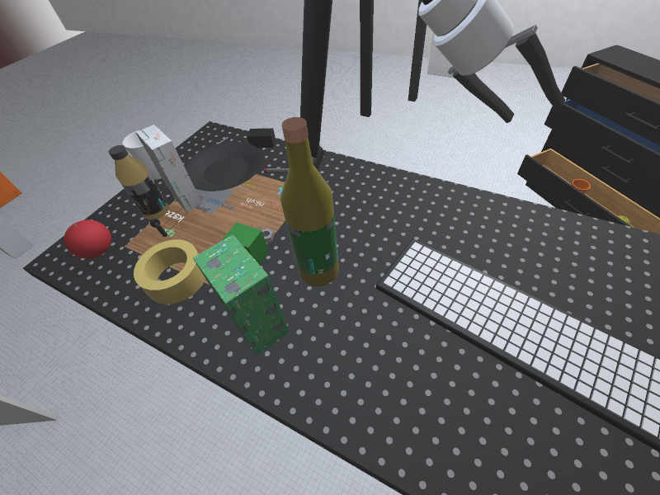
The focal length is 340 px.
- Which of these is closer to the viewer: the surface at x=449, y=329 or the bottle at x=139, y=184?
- the surface at x=449, y=329
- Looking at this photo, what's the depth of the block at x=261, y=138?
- approx. 88.2 cm
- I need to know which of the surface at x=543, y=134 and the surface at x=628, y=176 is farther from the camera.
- the surface at x=543, y=134
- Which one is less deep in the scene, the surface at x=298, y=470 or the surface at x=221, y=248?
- the surface at x=221, y=248
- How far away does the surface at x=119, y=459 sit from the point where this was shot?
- approx. 121.2 cm
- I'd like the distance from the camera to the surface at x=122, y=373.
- approx. 141.2 cm
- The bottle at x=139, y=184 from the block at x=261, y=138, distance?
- approx. 32.3 cm
